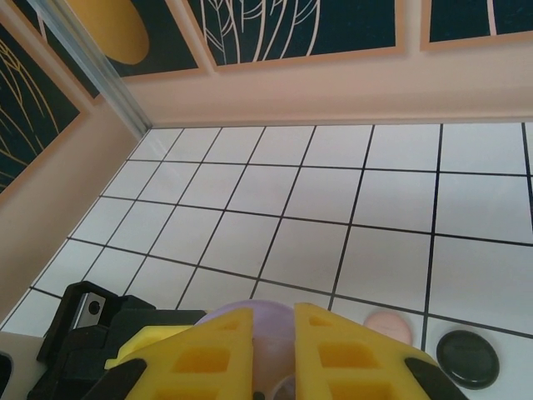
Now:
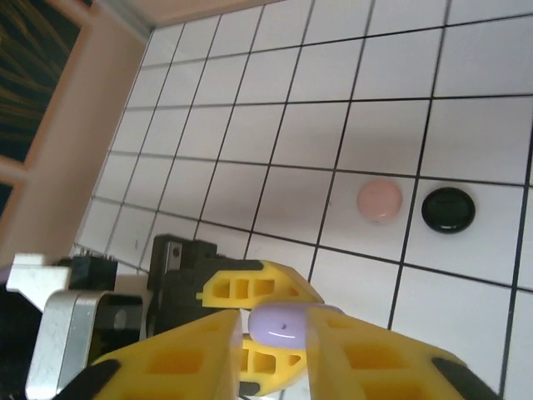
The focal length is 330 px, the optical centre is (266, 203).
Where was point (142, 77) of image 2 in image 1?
[127, 169]
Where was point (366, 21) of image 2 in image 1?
[364, 155]
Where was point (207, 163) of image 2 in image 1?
[185, 267]
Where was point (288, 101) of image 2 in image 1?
[284, 215]
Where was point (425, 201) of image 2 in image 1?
[439, 343]
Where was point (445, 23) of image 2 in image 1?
[439, 169]
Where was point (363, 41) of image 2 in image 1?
[362, 172]
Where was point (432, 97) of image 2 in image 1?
[433, 233]
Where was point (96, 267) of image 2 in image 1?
moved
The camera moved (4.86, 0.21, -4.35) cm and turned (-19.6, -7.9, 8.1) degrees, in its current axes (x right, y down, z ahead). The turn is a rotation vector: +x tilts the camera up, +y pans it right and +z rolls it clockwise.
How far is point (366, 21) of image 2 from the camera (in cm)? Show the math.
Same point in image 1: (364, 155)
Lens distortion: small
With the camera's turn undone = (364, 155) rotated by (19.6, 7.9, -8.1) degrees = (415, 1)
Disparity in x = 415 - 366 = 49 px
Pixels from centre = 415 - 266 = 149 px
Depth = (focal length * move right - pixels from centre * move ahead) / disparity = (330 * 4.86 - 149 * (-4.35)) / 49 = (1603.8 - (-648.15)) / 49 = 2251.95 / 49 = 46.0 cm
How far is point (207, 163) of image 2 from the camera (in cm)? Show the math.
Same point in image 1: (185, 267)
Lens distortion: small
With the camera's turn undone = (185, 267) rotated by (19.6, 7.9, -8.1) degrees = (234, 160)
Disparity in x = 234 - 207 = 27 px
Pixels from centre = 234 - 266 = -32 px
Depth = (focal length * move right - pixels from centre * move ahead) / disparity = (330 * 4.86 - (-32) * (-4.35)) / 27 = (1603.8 - 139.2) / 27 = 1464.6 / 27 = 54.2 cm
